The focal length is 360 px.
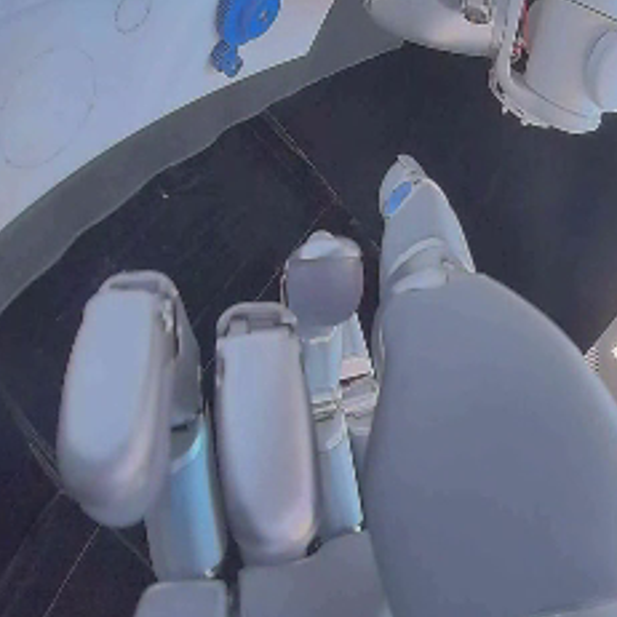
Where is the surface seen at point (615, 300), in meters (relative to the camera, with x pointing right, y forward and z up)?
(1.076, 0.954, 0.025)

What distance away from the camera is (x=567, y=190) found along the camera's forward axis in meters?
0.887

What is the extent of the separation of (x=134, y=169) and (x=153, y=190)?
0.495 metres

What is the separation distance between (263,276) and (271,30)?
0.539 metres

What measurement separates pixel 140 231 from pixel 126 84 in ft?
1.891

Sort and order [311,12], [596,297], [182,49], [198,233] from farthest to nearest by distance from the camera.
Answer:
1. [596,297]
2. [198,233]
3. [311,12]
4. [182,49]

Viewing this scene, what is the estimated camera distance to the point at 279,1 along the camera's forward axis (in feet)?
0.815

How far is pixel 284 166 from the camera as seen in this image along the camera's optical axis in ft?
2.704

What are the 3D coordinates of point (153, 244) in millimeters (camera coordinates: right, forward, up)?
(-334, 753, 105)

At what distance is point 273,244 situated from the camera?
2.710 ft

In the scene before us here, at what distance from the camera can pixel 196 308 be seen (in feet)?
2.562

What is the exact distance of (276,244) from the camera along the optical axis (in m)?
0.827

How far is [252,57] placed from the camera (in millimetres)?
321

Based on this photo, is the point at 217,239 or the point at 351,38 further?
the point at 217,239

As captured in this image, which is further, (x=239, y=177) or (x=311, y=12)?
(x=239, y=177)

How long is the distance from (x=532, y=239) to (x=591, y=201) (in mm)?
229

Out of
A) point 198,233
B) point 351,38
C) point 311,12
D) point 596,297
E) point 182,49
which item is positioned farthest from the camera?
point 596,297

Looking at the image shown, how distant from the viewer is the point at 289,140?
2.720 ft

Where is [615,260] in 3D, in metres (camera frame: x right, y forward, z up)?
(1.028, 0.909, 0.139)

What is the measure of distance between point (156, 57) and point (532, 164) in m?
1.037

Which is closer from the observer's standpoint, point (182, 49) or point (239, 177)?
point (182, 49)

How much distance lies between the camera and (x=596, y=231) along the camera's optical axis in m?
0.900

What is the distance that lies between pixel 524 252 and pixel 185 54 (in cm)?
107.9
